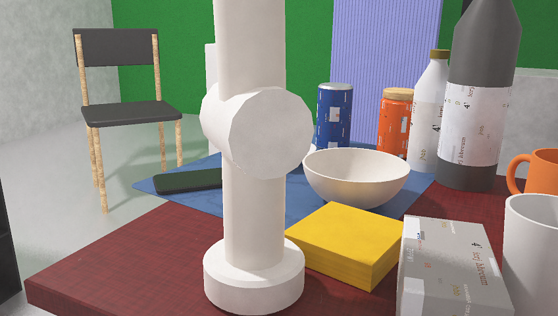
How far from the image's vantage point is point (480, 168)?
2.087 ft

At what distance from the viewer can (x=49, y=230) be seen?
1.94 meters

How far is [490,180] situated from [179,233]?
457mm

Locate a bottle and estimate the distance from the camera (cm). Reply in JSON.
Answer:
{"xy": [428, 113], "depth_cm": 69.5}

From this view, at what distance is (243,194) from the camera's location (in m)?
0.36

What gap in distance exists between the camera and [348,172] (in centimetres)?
65.6

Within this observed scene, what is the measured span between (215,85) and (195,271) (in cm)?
19.0

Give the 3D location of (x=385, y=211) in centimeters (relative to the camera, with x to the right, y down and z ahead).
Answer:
(14.1, 7.1, 57.8)

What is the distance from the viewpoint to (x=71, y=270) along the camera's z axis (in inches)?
17.25

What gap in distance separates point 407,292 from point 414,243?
0.227 ft

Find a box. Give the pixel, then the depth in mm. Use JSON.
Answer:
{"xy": [349, 243], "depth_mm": 436}

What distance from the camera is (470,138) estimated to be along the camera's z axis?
0.63 meters

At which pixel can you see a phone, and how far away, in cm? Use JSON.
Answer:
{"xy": [188, 181], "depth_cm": 64.9}

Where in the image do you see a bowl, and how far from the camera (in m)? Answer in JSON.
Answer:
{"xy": [355, 170], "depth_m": 0.655}

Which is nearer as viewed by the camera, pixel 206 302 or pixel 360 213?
pixel 206 302

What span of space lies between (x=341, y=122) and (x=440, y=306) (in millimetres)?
545

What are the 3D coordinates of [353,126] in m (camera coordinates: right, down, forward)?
(0.427, -0.180, 2.511)

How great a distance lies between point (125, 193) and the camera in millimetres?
2350

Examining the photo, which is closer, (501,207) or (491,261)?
(491,261)

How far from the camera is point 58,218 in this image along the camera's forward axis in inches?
81.19

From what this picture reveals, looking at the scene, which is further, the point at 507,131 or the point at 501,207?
the point at 507,131
